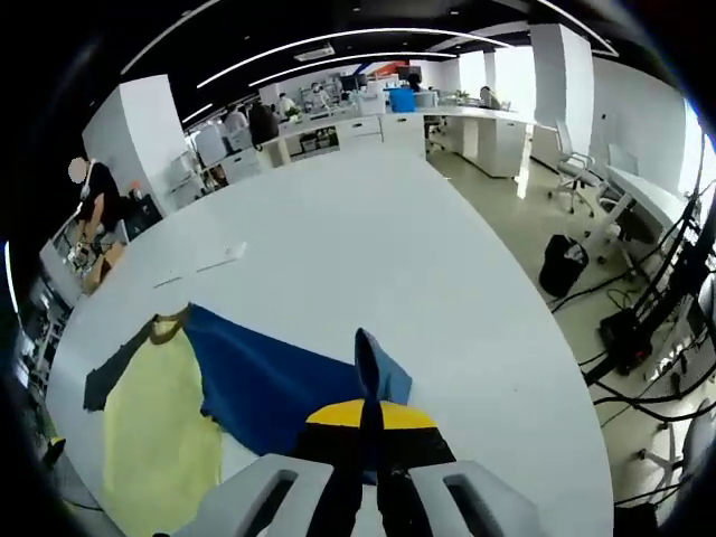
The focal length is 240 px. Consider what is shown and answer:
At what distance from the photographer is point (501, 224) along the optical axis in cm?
162.1

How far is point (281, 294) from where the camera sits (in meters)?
0.310

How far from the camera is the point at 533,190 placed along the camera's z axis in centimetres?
194.7

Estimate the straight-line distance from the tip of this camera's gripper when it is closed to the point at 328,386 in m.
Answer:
0.100

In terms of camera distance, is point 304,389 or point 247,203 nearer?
point 304,389

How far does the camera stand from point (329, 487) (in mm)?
48

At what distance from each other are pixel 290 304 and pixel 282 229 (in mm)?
205

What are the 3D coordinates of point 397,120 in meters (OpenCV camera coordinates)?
(0.265, -1.501, 1.692)

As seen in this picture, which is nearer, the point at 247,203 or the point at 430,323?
the point at 430,323

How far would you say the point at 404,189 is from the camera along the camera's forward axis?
464mm

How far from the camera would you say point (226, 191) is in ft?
2.461

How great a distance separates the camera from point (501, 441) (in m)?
0.143

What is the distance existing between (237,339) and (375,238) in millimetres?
245

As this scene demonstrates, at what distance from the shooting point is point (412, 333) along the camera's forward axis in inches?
9.14

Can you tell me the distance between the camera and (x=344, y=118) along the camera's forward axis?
5.931ft

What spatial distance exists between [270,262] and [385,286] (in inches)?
8.04

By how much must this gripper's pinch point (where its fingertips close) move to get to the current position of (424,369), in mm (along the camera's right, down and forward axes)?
(40, 18, 75)

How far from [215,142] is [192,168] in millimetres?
426

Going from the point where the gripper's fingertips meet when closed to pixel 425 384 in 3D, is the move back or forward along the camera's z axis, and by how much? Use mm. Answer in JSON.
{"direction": "forward", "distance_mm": 65}

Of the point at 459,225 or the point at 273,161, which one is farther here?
the point at 273,161

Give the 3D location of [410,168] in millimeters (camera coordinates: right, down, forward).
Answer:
(110, -317, 553)

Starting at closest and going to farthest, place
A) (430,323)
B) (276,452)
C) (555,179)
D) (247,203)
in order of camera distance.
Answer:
(276,452)
(430,323)
(247,203)
(555,179)

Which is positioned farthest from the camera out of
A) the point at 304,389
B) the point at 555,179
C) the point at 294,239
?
the point at 555,179

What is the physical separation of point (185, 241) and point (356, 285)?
58.7 centimetres

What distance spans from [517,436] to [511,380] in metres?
0.053

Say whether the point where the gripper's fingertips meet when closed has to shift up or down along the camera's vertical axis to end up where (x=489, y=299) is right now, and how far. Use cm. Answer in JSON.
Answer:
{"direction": "up", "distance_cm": 4.4}

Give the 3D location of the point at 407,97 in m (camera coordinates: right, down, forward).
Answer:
(0.380, -1.825, 1.679)
